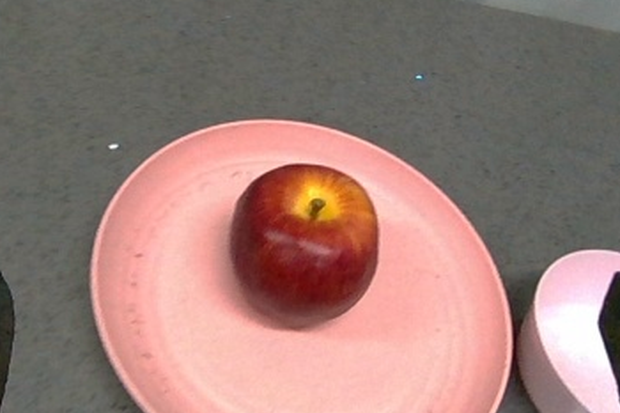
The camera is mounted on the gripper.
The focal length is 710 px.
Distance, please: fingertips to the apple located at (x=303, y=220). Round it.
Answer: About 0.24 meters.
What is the separation between the fingertips and the plate located at (x=355, y=406)? Round it.
Answer: About 0.28 meters.
